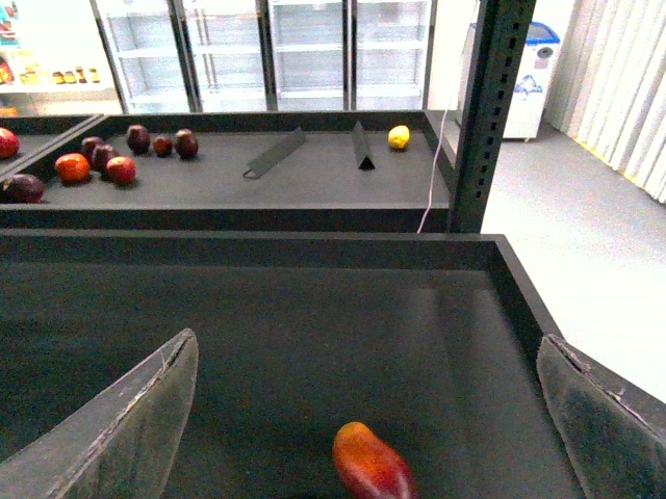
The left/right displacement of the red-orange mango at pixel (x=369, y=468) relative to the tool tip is 3.1 cm right.
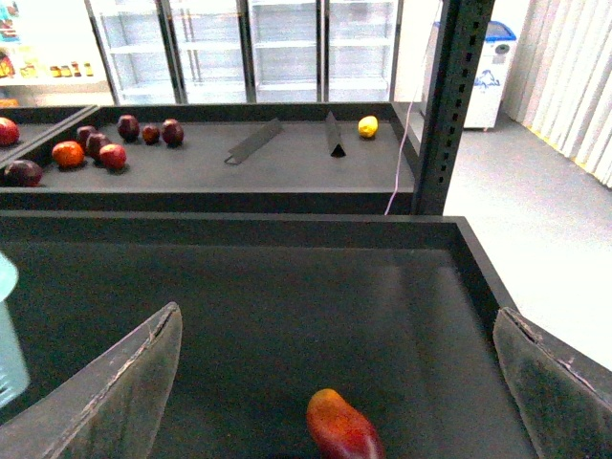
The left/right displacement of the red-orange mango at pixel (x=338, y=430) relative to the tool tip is 2.9 cm right.
